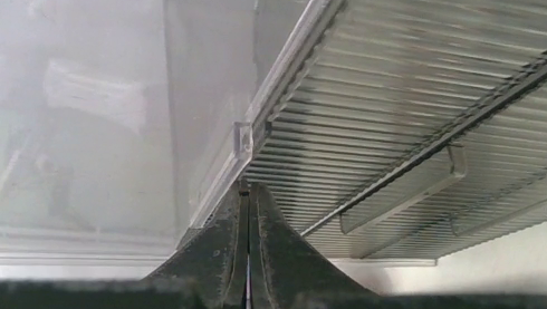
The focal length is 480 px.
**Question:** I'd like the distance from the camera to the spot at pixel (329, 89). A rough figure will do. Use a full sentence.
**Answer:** The camera is separated from the spot at pixel (329, 89) by 0.13 metres.

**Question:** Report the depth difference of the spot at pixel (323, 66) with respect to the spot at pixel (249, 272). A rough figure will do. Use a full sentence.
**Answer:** Taking the spot at pixel (249, 272) as the reference, the spot at pixel (323, 66) is farther away by 0.04 metres.

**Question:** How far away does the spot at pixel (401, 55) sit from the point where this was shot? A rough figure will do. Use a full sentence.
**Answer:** The image puts the spot at pixel (401, 55) at a depth of 0.12 metres.

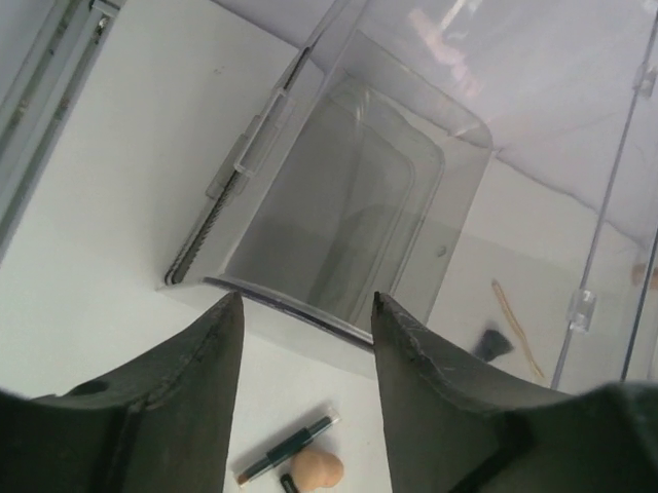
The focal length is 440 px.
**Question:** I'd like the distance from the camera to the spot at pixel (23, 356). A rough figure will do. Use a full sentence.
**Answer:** The camera is separated from the spot at pixel (23, 356) by 0.37 metres.

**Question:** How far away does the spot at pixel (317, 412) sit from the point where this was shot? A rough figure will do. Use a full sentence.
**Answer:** The image puts the spot at pixel (317, 412) at a depth of 0.47 metres.

